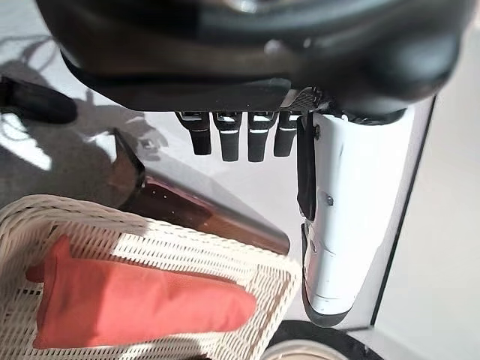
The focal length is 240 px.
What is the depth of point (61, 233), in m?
0.234
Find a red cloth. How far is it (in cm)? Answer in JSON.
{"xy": [99, 303], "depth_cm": 21.7}
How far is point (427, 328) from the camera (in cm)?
121.2
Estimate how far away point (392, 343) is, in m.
1.261
